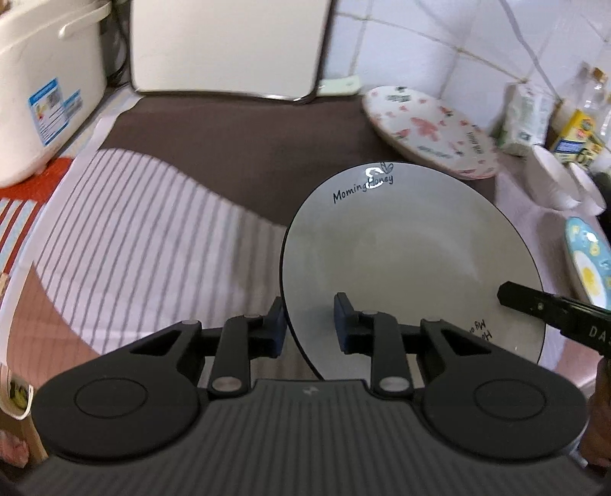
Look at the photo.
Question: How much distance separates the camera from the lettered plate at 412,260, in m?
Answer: 0.195

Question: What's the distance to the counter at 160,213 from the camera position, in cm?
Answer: 21.1

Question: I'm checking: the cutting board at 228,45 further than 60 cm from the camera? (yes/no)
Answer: no

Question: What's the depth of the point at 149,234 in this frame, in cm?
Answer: 19.8

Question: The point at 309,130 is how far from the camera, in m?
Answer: 0.310

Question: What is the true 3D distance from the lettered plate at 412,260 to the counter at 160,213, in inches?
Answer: 7.8

